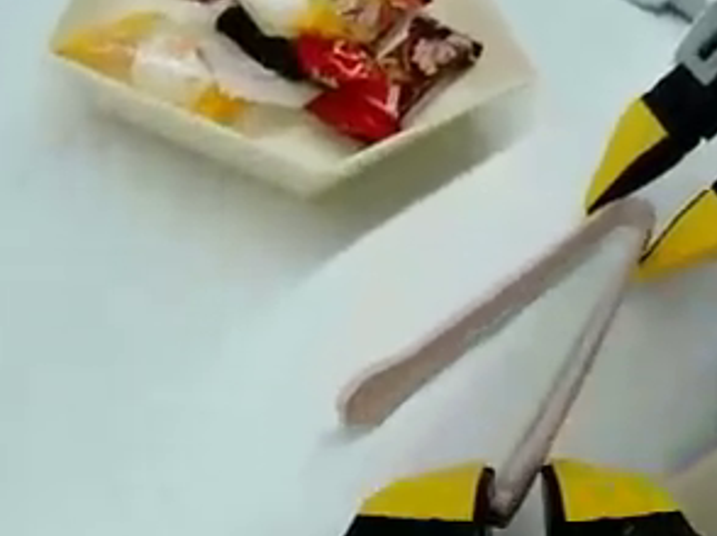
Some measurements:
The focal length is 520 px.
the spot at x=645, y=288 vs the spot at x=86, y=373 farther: the spot at x=645, y=288
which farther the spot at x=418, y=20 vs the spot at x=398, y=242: the spot at x=418, y=20
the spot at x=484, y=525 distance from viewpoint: 8.0 centimetres
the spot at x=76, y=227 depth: 15.4 centimetres
